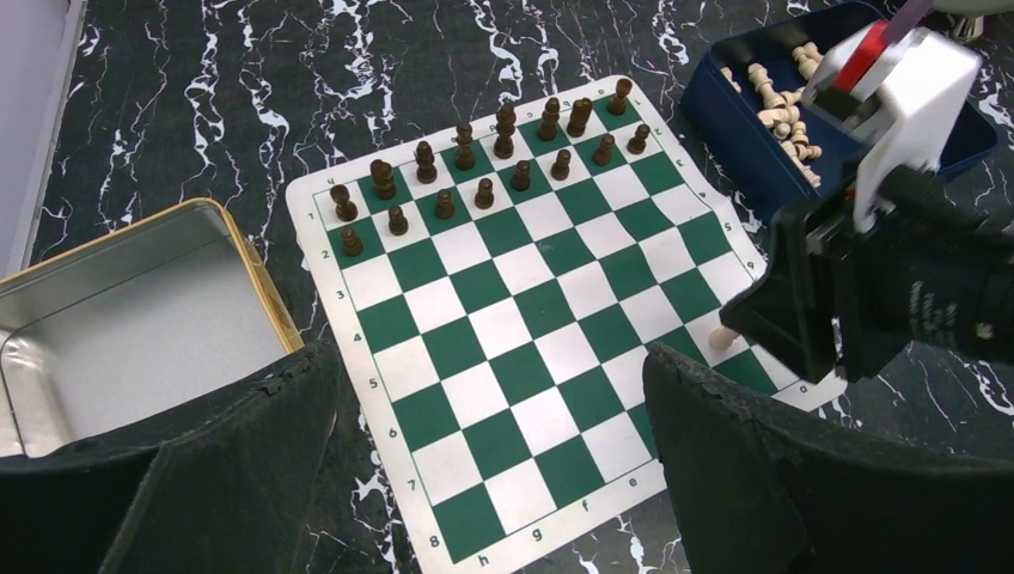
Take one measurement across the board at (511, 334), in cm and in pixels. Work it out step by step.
Real size ≈ 33.2 cm
Opposite edges: (357, 393), (751, 244)
Size in the image = √((751 - 357)² + (393 - 244)²) = 421 px
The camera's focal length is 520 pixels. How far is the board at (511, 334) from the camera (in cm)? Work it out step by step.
Distance from the camera = focal length · real size / size in the image = 520 · 33.2 / 421 = 41.0 cm
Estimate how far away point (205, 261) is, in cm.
39.3
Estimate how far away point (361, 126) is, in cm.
45.2
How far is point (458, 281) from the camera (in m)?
0.396
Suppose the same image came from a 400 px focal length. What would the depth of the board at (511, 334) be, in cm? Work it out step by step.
Distance from the camera = focal length · real size / size in the image = 400 · 33.2 / 421 = 31.5 cm
